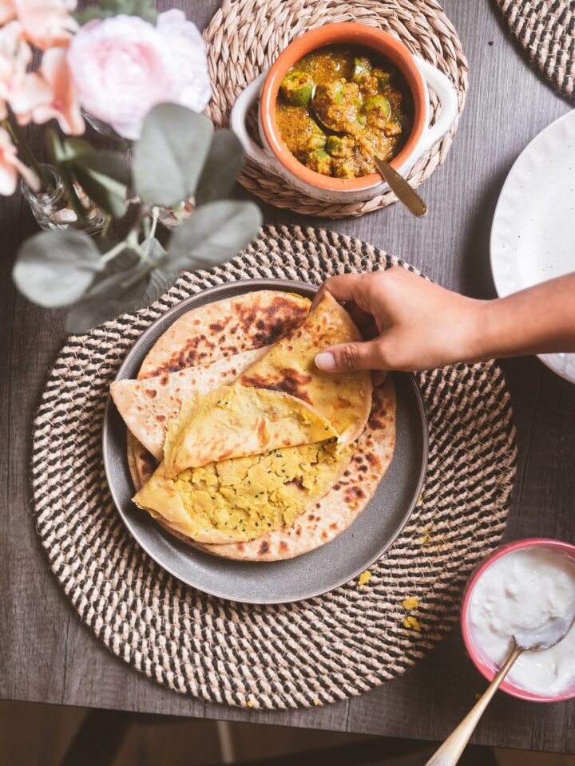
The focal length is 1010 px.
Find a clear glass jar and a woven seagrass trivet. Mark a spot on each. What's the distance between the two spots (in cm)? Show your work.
Clear glass jar: at (61, 207), depth ≈ 77.6 cm
Woven seagrass trivet: at (267, 633), depth ≈ 79.4 cm
Difference across the image ≈ 36.7 cm
Depth difference = 79.4 − 77.6 = 1.8 cm
Straight-line distance = √(difference across the image² + depth difference²) = √(36.7² + 1.8²) = 36.7 cm
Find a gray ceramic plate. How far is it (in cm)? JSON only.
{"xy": [300, 566], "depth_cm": 79.0}
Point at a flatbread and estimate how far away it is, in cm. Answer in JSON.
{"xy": [350, 475], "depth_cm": 78.6}
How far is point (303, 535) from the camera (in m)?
0.776
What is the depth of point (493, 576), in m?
0.779
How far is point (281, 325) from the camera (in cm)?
78.8
